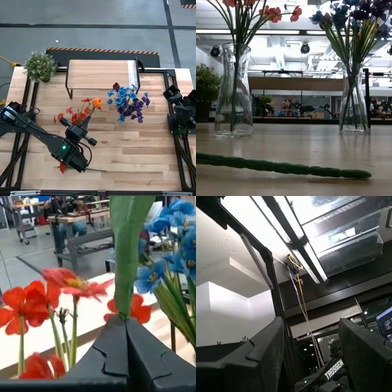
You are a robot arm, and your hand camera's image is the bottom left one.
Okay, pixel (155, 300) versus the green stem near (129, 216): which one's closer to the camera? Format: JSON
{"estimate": "green stem near (129, 216)"}
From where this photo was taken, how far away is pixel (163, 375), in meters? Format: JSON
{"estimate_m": 0.061}
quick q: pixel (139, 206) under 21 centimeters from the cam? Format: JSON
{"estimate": true}
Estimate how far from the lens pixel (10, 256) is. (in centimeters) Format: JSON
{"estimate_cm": 486.7}
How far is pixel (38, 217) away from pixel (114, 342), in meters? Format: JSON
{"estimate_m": 5.535}
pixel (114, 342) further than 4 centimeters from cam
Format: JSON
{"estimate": true}
